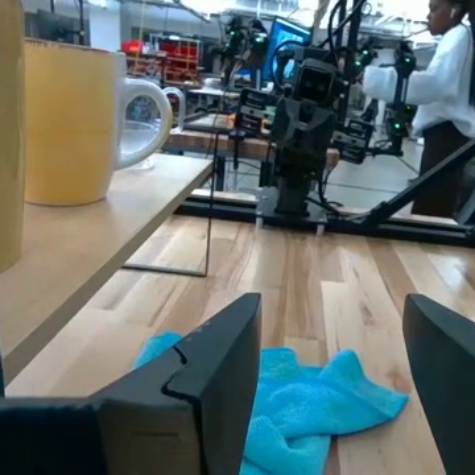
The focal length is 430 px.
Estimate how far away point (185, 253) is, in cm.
61.1
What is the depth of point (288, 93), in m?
0.635
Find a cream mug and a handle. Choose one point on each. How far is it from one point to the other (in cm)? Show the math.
Cream mug: at (79, 87), depth: about 26.1 cm
Handle: at (137, 86), depth: about 30.0 cm
Gap in the image plane: about 2.6 cm
Depth gap = 30.0 - 26.1 = 3.9 cm
Straight-line distance = sqrt(gap in the image plane^2 + depth gap^2) = sqrt(2.6^2 + 3.9^2) = 4.7 cm
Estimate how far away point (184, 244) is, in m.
0.641
